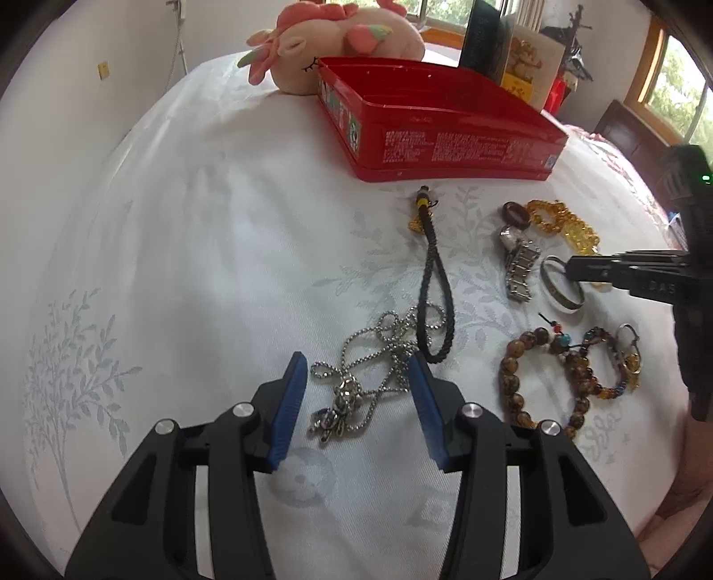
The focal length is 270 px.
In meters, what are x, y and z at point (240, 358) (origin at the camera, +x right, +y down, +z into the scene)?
(-0.063, 0.035, 0.136)

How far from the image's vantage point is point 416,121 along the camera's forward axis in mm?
171

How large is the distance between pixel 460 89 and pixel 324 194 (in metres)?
0.36

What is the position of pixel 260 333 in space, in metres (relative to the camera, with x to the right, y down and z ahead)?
(-0.054, 0.022, 0.144)

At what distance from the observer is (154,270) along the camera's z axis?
0.16 metres

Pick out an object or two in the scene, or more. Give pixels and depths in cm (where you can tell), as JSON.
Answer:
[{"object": "white cloth", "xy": [186, 249], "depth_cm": 17.2}, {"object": "silver chain", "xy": [356, 379]}]

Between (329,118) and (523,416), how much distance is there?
0.34 meters

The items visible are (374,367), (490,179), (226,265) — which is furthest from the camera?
(490,179)

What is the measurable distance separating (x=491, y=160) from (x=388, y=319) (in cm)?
19.1

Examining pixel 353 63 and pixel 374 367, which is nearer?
pixel 374 367

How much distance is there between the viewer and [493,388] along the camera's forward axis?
0.437 ft

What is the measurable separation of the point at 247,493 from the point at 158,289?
0.16 meters

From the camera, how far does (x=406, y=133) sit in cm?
18.0

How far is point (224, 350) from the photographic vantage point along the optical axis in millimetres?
137

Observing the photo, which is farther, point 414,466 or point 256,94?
point 256,94

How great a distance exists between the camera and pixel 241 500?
46mm

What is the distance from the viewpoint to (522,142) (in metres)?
0.20

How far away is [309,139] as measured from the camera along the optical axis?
25.0 cm
